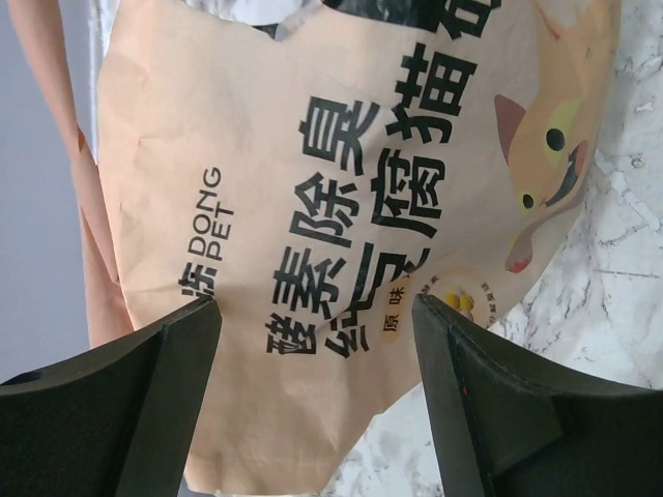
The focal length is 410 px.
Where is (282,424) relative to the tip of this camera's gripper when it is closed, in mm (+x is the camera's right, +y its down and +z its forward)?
(-13, 46, 4)

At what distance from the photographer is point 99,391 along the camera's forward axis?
0.073 m

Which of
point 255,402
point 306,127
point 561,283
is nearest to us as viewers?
point 306,127

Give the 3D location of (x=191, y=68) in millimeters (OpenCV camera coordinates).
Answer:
(-46, -59, 129)

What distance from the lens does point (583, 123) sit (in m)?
0.160

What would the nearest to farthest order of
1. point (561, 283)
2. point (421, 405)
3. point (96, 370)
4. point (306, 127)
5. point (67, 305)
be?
1. point (96, 370)
2. point (306, 127)
3. point (561, 283)
4. point (421, 405)
5. point (67, 305)

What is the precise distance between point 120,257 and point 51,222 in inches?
18.80

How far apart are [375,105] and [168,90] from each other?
68 millimetres

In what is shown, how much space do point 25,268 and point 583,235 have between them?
60.6 centimetres

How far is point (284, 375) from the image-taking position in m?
0.149

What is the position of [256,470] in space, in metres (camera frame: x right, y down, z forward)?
(-0.031, 0.084, 0.157)

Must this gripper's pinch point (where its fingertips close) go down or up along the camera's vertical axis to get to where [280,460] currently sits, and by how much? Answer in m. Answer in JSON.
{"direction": "down", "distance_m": 0.061}

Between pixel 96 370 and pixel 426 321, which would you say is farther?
pixel 426 321

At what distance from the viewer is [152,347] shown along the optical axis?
9.6 cm

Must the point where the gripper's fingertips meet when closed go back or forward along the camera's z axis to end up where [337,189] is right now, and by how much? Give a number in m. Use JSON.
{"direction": "back", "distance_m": 0.020}

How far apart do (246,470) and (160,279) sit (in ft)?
0.266

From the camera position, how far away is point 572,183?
0.171 meters

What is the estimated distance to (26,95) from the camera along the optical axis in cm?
47.2

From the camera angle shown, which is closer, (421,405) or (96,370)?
(96,370)

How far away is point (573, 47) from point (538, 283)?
0.532ft

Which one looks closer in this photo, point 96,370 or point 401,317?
point 96,370

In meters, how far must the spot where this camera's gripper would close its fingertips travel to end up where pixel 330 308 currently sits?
0.011

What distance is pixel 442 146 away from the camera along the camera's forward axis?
0.133 meters

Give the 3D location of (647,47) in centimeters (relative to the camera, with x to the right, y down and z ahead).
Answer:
(16.9, -11.2, 21.7)

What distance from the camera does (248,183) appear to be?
13.2 cm

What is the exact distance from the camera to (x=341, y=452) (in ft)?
0.508

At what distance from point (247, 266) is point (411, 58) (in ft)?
0.273
